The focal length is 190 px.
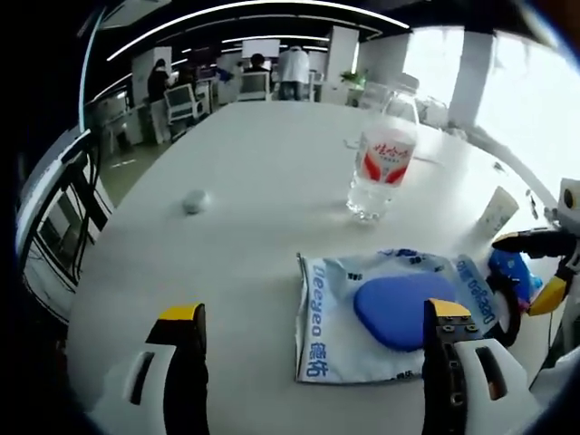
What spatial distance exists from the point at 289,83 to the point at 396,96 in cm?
269.3

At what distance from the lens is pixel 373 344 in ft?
0.410

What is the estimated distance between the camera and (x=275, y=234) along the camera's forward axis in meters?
0.206

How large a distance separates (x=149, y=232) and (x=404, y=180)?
1.380 feet

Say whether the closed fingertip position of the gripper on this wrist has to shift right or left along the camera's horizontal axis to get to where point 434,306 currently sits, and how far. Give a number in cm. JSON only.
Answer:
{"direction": "right", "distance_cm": 7.3}

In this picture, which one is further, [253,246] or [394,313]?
[253,246]

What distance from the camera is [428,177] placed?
35.6 cm

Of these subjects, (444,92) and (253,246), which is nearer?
(253,246)

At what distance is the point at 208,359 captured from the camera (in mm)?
107

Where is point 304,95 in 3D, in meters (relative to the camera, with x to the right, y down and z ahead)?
(-0.049, -1.847, 2.355)

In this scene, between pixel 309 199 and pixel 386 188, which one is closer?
pixel 386 188

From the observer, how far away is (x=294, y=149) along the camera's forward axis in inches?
14.30

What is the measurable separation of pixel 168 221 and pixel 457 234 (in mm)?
416

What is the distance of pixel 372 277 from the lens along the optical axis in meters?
0.168

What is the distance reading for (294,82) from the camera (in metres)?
2.104

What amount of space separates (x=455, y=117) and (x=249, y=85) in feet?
9.695

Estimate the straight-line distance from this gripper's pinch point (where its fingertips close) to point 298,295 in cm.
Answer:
3.7

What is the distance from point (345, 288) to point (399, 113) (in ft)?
0.534

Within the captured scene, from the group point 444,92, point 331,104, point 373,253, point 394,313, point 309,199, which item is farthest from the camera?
point 444,92

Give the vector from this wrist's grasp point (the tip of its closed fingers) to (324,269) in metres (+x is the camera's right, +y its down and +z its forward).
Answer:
(0.017, -0.011, 0.037)

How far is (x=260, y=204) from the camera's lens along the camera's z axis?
9.40 inches

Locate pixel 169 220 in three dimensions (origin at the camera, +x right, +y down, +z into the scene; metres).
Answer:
(-0.182, -0.003, 0.203)

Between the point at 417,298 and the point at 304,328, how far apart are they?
0.106 meters

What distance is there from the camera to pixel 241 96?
2.006m

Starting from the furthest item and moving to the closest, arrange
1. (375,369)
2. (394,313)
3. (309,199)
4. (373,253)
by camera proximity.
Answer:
1. (309,199)
2. (373,253)
3. (394,313)
4. (375,369)

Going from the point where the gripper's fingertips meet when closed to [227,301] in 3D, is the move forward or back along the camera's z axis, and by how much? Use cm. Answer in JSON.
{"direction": "forward", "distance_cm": 2.2}

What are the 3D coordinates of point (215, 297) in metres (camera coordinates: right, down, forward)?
(-0.082, 0.066, 0.146)
